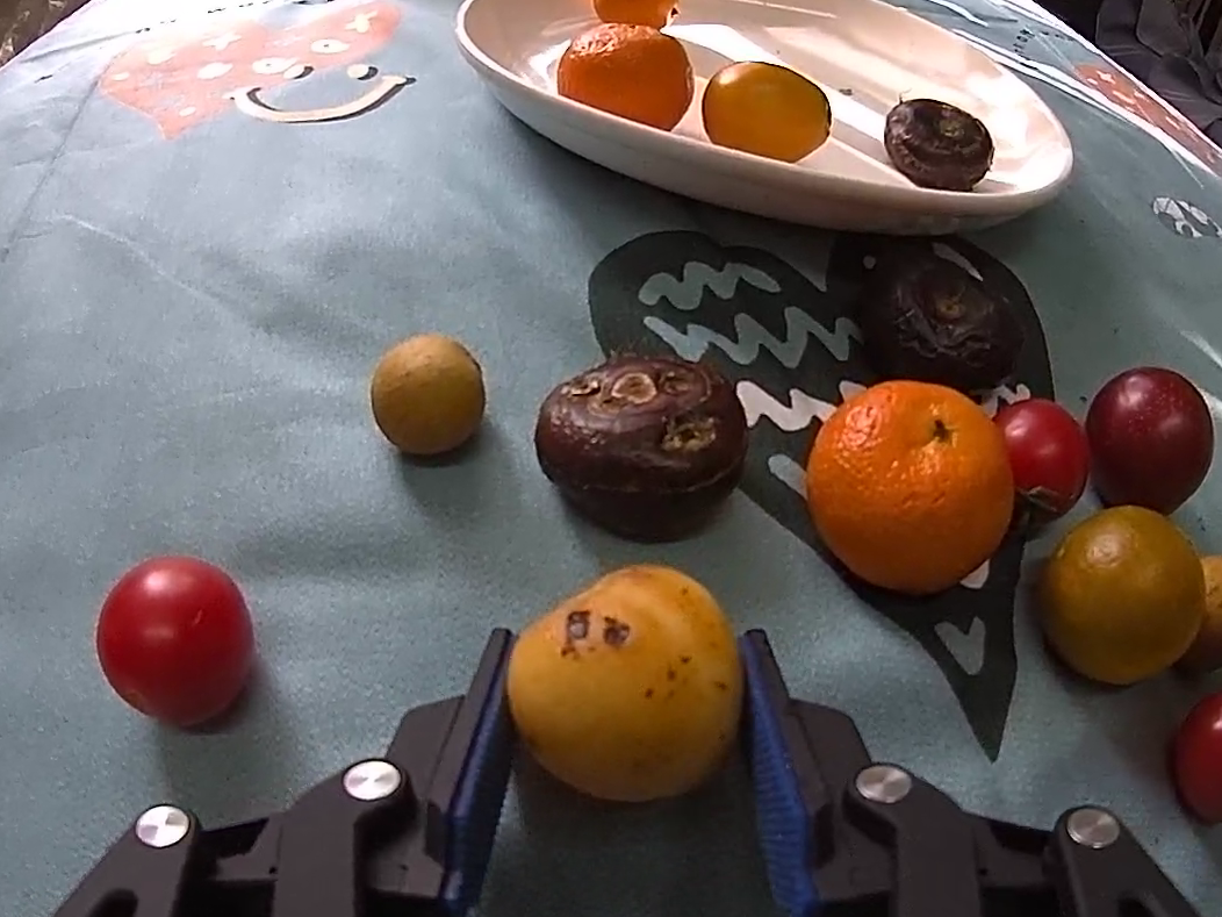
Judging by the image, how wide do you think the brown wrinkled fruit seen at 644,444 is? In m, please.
Maybe 0.04 m.
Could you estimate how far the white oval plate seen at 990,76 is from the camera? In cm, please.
Looks like 28 cm.
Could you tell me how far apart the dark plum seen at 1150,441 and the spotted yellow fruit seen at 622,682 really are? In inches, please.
Just about 6 in.
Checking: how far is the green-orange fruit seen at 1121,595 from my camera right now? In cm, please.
Approximately 12 cm.
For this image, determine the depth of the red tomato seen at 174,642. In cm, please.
About 10 cm from the camera.
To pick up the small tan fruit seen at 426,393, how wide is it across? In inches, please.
That'd be about 1 in.
